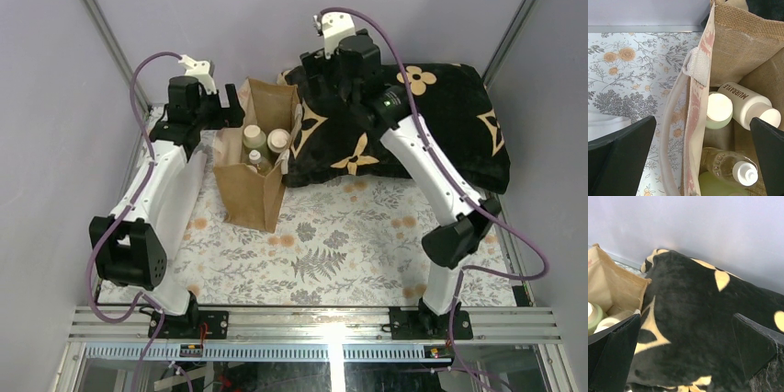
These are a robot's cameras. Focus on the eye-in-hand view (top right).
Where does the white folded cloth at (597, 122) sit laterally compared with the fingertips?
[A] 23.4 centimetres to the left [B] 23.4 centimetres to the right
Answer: A
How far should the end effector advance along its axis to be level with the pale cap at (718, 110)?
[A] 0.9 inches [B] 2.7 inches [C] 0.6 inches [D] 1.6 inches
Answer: B
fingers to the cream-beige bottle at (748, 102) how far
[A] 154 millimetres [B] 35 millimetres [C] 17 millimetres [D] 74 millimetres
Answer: A
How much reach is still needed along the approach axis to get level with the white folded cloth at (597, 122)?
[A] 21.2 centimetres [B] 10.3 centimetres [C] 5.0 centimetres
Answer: B
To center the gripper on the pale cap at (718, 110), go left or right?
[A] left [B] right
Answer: B
